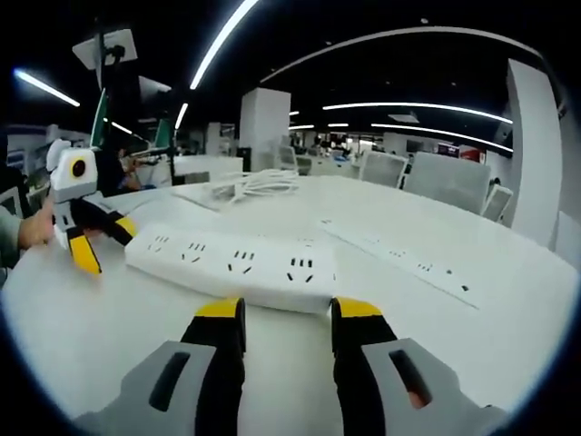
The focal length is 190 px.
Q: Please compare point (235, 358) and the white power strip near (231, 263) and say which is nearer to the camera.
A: point (235, 358)
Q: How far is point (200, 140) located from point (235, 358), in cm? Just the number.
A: 572.4
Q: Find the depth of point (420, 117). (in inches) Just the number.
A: 137.5
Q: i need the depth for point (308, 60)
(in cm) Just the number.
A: 270.0
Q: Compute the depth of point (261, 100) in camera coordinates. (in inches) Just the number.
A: 156.8
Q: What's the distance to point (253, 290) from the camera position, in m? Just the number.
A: 0.130
